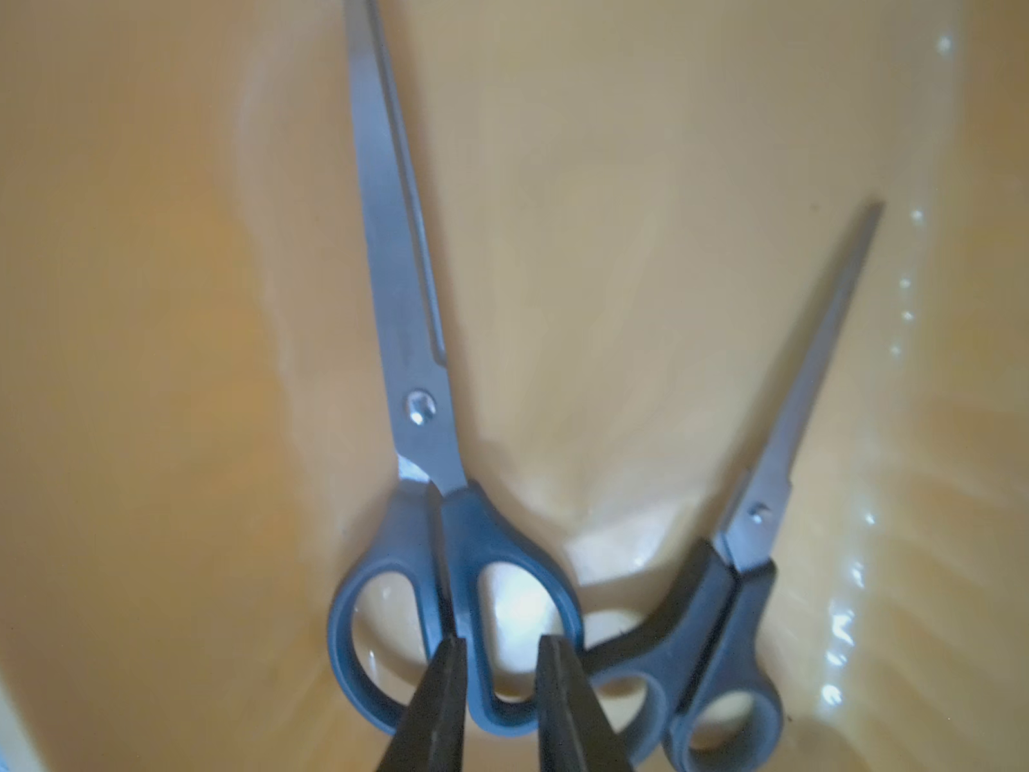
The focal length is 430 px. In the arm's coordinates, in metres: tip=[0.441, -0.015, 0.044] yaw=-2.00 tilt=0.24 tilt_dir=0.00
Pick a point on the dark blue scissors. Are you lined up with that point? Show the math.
Dark blue scissors: pixel (445, 534)
Where the gripper would land: (517, 575)
Offset right in the image ~ -0.019 m
Offset up in the image ~ 0.012 m
Image right, in the arm's axes = (cos(yaw), sin(yaw)) = (cos(-2.00), sin(-2.00)) = (-0.416, -0.909)
Image up, in the arm's axes = (-sin(yaw), cos(yaw)) = (0.909, -0.416)
Move = offset right * image right + offset up * image up = -0.019 * (-0.416, -0.909) + 0.012 * (0.909, -0.416) = (0.019, 0.012) m
New position = tip + move = (0.441, -0.015) + (0.019, 0.012) = (0.460, -0.003) m
Distance to move = sqrt(0.019**2 + 0.012**2) = 0.022 m
Lined up (within 0.02 m)? 0.022 >= 0.02, so no
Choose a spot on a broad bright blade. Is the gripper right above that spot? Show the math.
Broad bright blade: pixel (402, 280)
Where the gripper would land: (517, 575)
Offset right in the image ~ -0.026 m
Offset up in the image ~ 0.073 m
Image right, in the arm's axes = (cos(yaw), sin(yaw)) = (cos(-2.00), sin(-2.00)) = (-0.416, -0.909)
Image up, in the arm's axes = (-sin(yaw), cos(yaw)) = (0.909, -0.416)
Move = offset right * image right + offset up * image up = -0.026 * (-0.416, -0.909) + 0.073 * (0.909, -0.416) = (0.077, -0.007) m
New position = tip + move = (0.441, -0.015) + (0.077, -0.007) = (0.518, -0.022) m
Distance to move = sqrt(0.077**2 + (-0.007)**2) = 0.077 m
Lined up (within 0.02 m)? 0.077 >= 0.02, so no
